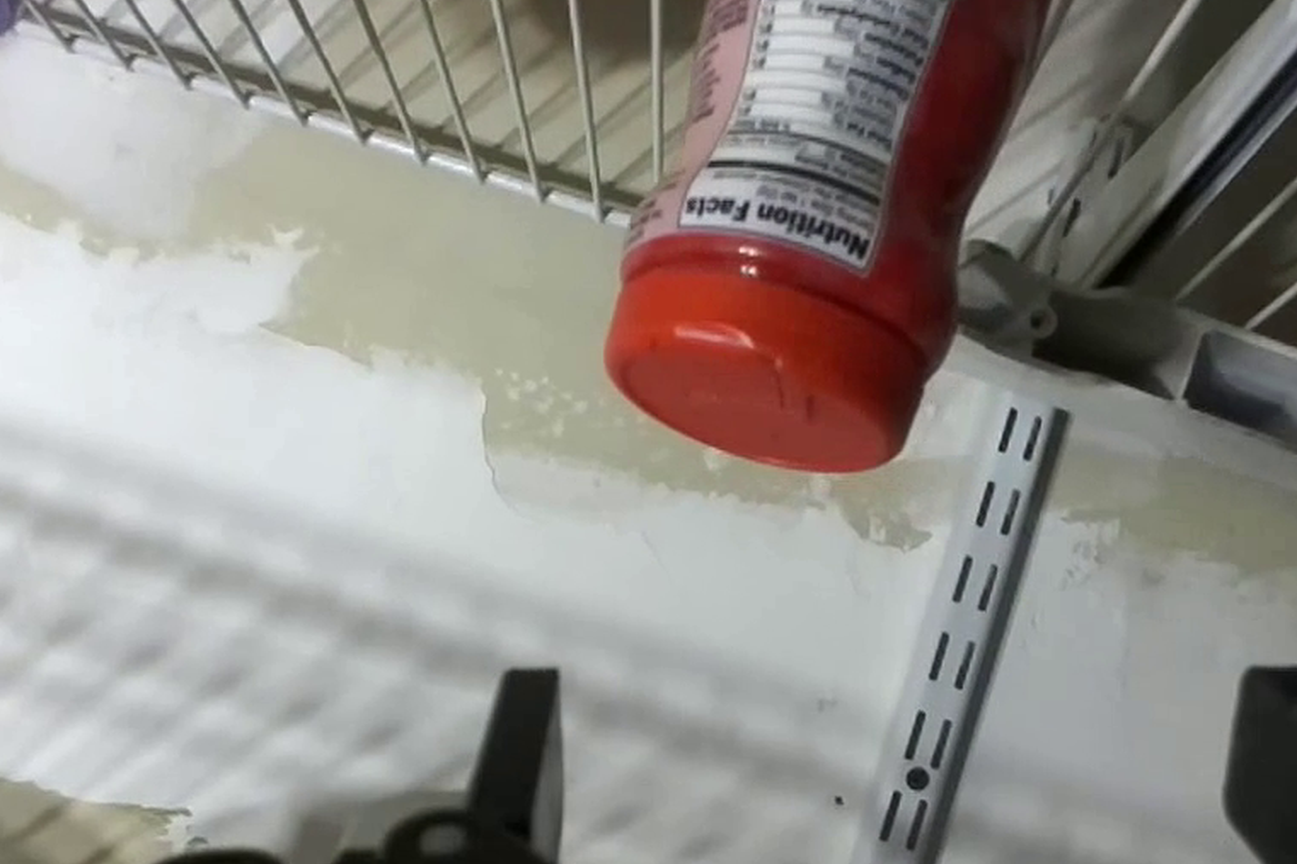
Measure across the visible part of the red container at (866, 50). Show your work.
Actual size: about 5.6 cm
Edge pixels: (688, 133), (964, 216)
Size in the image = sqrt((964 - 688)^2 + (216 - 133)^2) = 288 px
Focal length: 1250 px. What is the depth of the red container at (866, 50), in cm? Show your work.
Depth = focal length * actual size / size in the image = 1250 * 5.6 / 288 = 24.3 cm
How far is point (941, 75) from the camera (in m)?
0.238
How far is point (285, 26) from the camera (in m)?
0.536
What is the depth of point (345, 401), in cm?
51.0
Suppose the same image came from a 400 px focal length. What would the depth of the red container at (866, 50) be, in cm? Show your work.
Depth = focal length * actual size / size in the image = 400 * 5.6 / 288 = 7.8 cm
